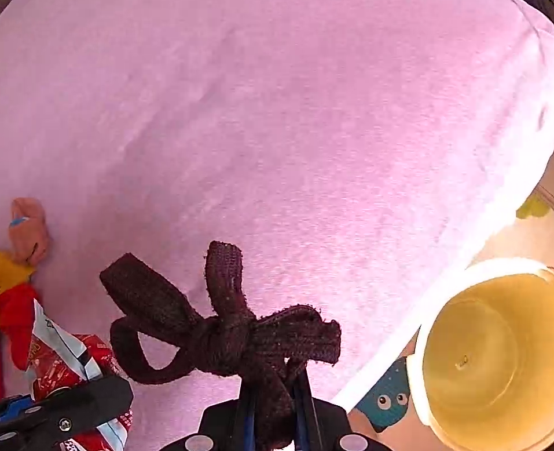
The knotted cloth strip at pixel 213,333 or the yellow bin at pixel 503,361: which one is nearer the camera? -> The knotted cloth strip
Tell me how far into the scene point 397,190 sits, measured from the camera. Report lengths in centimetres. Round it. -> 24 centimetres
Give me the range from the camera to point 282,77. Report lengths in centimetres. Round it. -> 29 centimetres
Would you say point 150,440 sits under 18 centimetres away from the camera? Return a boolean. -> False
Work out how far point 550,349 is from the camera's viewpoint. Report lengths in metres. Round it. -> 0.45 metres
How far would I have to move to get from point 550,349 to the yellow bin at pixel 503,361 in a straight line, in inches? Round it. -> 5 inches
